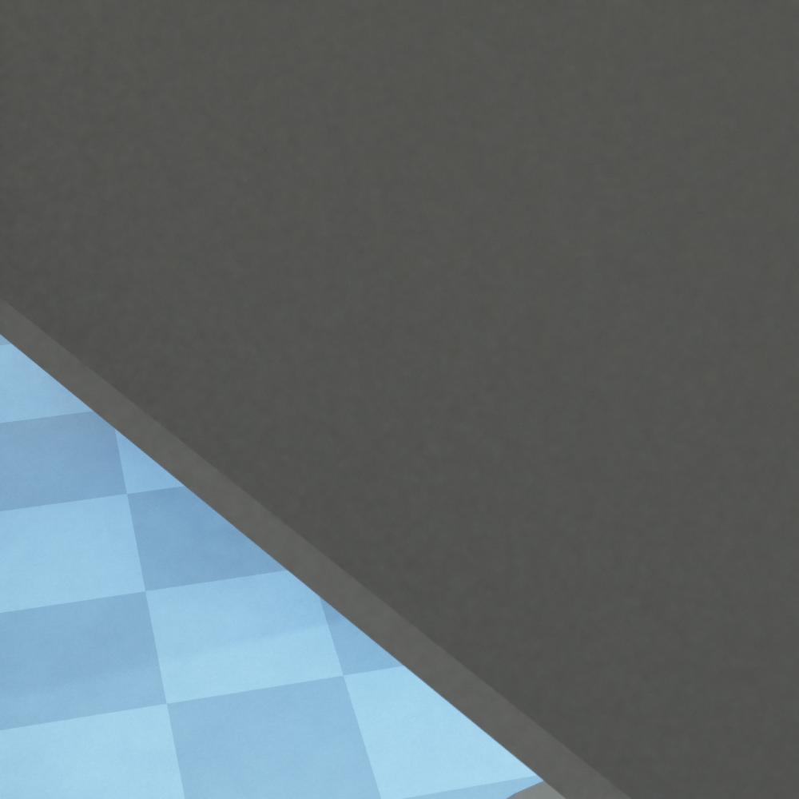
Point <778, 794> sits 24.4 centimeters from the camera.
The z-distance from the camera to point <390, 609> is 30.9 centimeters.
Point <320, 574> sits 32.4 centimeters from the camera.
From point <526, 628> to point <390, 609> it is 3.7 centimeters.
